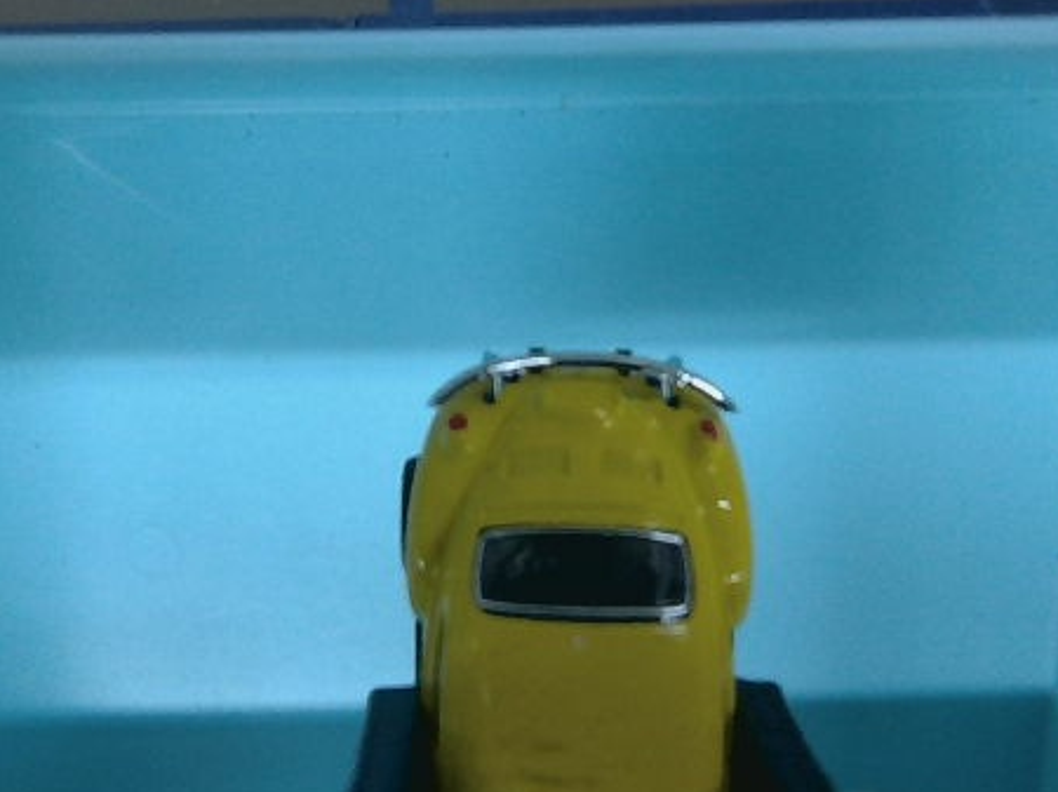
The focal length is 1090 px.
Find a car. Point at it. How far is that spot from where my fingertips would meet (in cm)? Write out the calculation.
Where the fingertips would meet: at (574, 755), depth: about 16.0 cm
Car: at (577, 614), depth: about 12.6 cm
Forward = object depth - fingertip depth = 12.6 - 16.0 = -3.4 cm
Right of the fingertips: about -0.2 cm
Down from the fingertips: about -2.9 cm
Total distance = sqrt(forward^2 + right^2 + down^2) = sqrt((-3.4)^2 + (-0.2)^2 + (-2.9)^2) = 4.5 cm
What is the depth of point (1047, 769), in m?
0.292
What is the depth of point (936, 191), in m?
0.260
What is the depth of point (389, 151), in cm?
25.8
